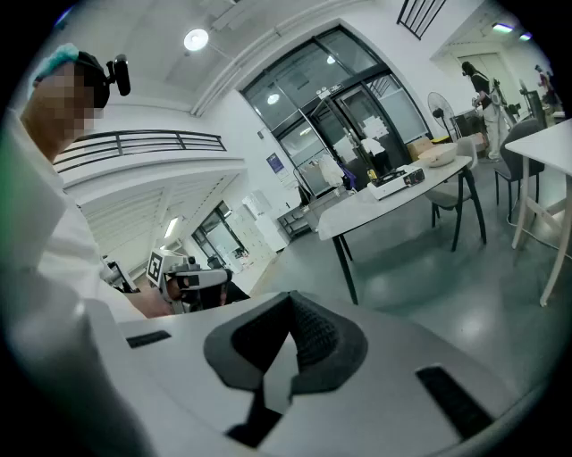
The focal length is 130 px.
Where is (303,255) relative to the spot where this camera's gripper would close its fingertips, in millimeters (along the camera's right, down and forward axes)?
(277, 492, 2479)

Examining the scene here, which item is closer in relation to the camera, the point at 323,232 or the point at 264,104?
the point at 323,232

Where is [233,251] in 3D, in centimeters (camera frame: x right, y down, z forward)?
(-211.8, 89.5, 487.9)

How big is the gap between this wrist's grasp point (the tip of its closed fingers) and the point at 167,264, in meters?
0.25

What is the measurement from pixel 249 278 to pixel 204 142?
3.68 meters

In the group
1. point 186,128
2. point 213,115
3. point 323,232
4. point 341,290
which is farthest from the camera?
point 213,115

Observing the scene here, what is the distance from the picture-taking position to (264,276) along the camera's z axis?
9.444ft

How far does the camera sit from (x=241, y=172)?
3476mm

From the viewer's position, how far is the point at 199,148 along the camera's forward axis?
250.0cm

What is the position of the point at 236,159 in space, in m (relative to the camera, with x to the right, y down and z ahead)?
(-1.367, -1.767, 3.136)

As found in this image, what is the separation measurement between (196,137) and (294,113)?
2.45 metres

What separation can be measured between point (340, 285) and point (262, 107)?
445.1cm

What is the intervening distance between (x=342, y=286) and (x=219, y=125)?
15.436 feet

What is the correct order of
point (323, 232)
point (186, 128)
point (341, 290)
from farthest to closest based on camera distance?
point (186, 128)
point (341, 290)
point (323, 232)

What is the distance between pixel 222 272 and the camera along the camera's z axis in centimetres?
21.9

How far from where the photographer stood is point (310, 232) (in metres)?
3.52

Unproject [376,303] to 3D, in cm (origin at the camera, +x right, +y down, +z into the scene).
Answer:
(70.1, 61.4, 89.3)

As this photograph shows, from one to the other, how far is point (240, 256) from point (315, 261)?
3584 millimetres

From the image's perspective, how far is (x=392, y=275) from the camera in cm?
101.3

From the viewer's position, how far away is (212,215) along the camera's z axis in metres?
4.80

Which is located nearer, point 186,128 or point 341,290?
point 341,290

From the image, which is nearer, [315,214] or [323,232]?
[323,232]

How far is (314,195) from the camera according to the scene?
3.51 m

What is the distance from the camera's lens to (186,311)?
204 millimetres

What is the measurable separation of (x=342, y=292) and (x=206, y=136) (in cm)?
435.8

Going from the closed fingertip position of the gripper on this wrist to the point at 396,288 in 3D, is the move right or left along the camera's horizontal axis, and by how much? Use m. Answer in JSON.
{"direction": "right", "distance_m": 0.883}

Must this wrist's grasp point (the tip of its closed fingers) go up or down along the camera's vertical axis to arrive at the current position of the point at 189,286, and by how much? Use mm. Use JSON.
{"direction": "down", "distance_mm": 54}
